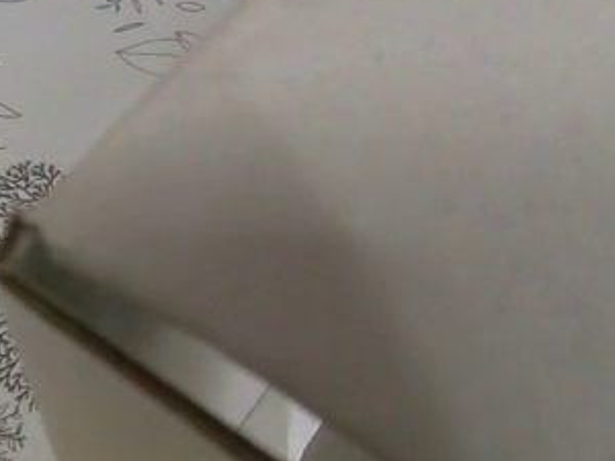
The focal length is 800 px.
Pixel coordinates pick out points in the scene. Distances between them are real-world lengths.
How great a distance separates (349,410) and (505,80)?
0.082ft

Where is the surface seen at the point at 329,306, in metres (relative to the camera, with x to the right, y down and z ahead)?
(0.001, 0.005, 0.048)

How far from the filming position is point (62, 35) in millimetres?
206

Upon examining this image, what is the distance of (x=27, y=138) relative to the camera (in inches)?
7.40

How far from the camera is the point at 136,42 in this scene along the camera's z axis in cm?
21.0

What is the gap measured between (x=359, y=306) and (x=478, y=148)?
0.013 m

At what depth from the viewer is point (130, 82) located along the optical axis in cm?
20.3

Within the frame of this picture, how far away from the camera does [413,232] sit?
0.051 m

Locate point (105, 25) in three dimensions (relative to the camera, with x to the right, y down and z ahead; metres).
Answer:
(-0.054, -0.055, 0.211)

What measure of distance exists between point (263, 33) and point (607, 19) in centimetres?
2.4

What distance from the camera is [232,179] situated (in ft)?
0.169

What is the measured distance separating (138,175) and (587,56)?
3.1 centimetres

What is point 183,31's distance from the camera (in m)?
0.215

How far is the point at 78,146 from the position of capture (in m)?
0.190

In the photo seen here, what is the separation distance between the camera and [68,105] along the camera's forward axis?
0.195 meters

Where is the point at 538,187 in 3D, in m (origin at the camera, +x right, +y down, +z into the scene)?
(0.014, -0.003, 0.053)
